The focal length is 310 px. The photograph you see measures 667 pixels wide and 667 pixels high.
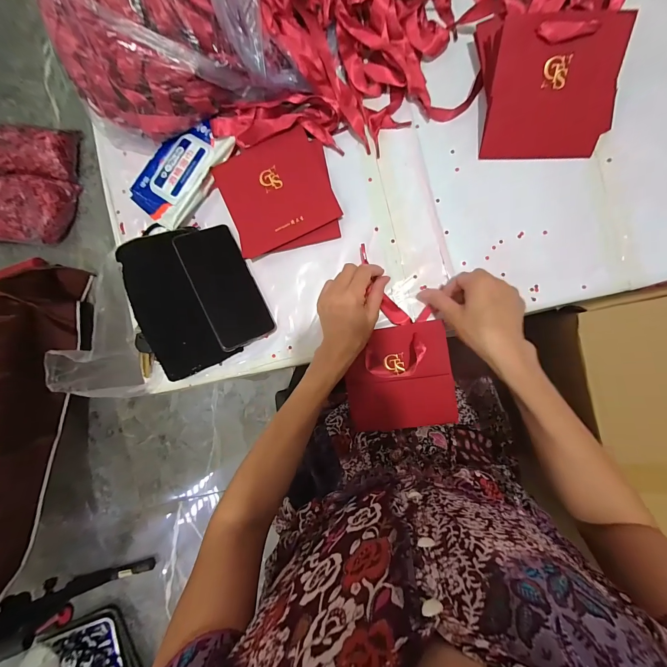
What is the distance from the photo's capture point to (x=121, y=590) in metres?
1.442

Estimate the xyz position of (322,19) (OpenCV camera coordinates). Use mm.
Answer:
(-14, -411, 406)

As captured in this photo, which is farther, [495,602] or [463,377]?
[463,377]

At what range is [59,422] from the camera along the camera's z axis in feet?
3.677

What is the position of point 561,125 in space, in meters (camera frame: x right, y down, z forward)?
(0.289, -0.262, 0.392)

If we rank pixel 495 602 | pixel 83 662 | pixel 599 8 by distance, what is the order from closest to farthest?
pixel 495 602 → pixel 599 8 → pixel 83 662

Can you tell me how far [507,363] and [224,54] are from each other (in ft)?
1.569

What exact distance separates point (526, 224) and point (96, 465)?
1.778m

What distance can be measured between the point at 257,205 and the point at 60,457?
4.907 feet

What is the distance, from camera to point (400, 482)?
0.324 meters

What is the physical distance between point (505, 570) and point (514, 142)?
0.468m

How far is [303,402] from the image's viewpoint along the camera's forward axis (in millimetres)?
365

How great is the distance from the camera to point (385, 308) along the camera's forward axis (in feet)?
1.354

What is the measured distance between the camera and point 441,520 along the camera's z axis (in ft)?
0.832

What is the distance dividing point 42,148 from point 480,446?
173.9 cm

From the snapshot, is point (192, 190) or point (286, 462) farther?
point (192, 190)

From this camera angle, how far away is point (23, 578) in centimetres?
122.9

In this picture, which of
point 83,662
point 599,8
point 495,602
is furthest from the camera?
point 83,662

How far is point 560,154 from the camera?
407mm

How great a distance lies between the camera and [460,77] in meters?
0.426

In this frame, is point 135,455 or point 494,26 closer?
point 494,26

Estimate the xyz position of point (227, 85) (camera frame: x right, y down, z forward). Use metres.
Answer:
(-0.134, -0.312, 0.390)

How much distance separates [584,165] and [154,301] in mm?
593
